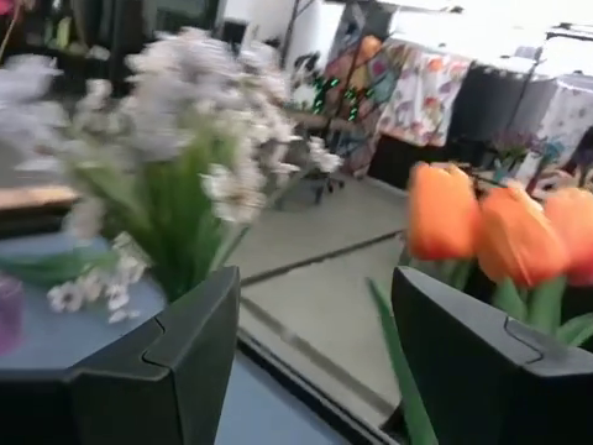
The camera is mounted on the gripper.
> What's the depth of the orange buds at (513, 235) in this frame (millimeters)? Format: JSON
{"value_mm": 163}
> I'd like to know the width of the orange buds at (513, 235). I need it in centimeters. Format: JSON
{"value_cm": 3.1}
